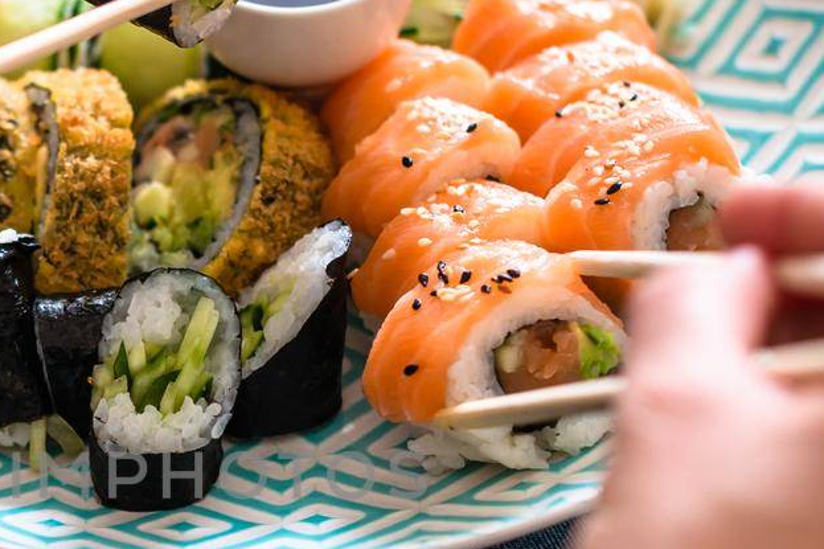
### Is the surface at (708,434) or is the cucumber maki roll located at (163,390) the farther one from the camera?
cucumber maki roll located at (163,390)

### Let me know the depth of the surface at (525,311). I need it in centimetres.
54.2

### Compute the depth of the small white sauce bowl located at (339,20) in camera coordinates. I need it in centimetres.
58.2

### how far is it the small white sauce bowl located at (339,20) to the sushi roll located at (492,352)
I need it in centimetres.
8.9

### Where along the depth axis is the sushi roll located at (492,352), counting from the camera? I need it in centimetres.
54.6

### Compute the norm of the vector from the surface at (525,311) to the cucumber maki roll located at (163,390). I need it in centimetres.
7.9

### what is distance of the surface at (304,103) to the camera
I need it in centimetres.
60.8

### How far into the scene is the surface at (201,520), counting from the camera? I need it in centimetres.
55.2

